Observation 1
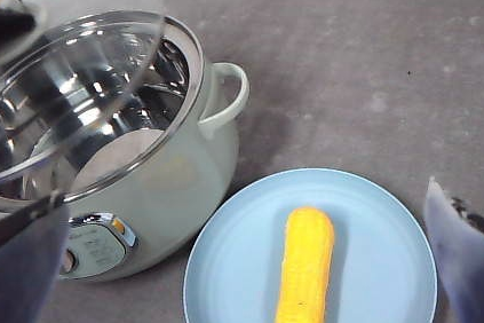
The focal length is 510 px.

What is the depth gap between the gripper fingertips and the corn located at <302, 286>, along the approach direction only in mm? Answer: 196
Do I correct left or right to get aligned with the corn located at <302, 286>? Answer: right
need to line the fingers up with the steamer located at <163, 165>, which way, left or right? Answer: left
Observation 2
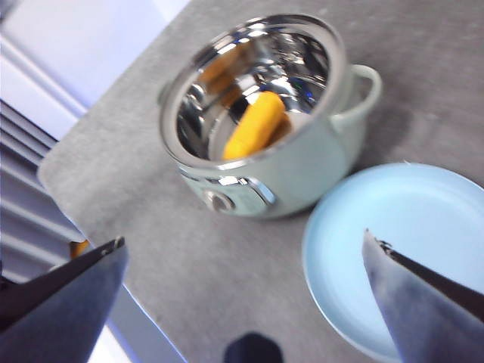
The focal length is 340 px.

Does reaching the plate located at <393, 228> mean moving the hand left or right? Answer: right
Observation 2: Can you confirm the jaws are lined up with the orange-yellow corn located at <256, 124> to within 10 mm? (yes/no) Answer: no
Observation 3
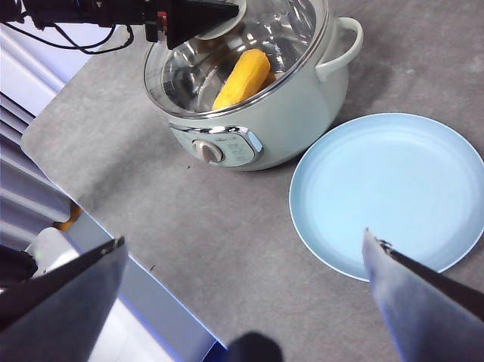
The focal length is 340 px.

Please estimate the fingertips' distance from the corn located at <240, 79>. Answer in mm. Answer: 350
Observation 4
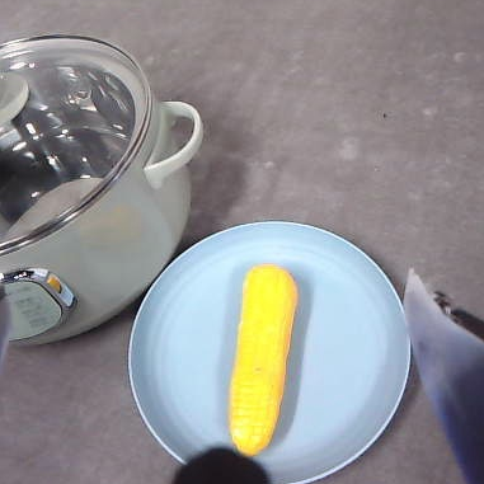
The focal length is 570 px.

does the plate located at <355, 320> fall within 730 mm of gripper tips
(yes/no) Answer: yes
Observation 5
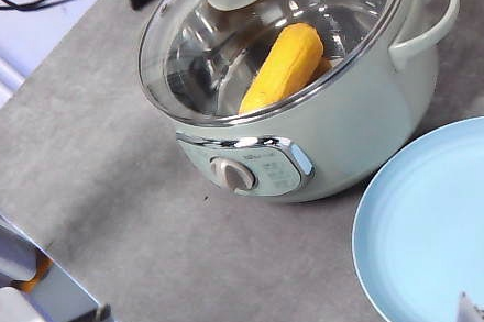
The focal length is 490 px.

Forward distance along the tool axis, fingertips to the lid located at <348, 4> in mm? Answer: 402
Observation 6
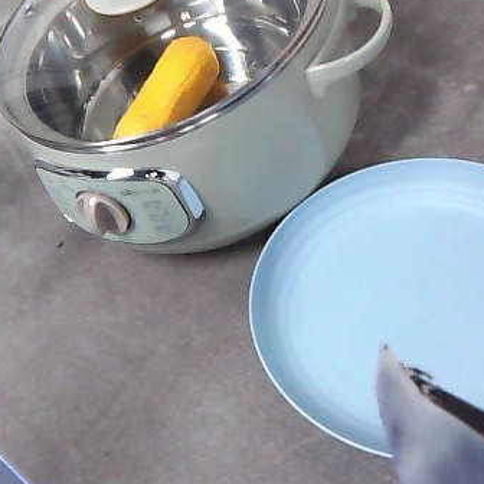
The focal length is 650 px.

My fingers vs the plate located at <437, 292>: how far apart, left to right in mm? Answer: 172 right
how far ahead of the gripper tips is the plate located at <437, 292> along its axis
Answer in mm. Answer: 250
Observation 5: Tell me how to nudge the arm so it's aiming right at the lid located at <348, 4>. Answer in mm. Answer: 56 right, 95 up
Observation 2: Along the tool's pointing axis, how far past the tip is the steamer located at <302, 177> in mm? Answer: 227
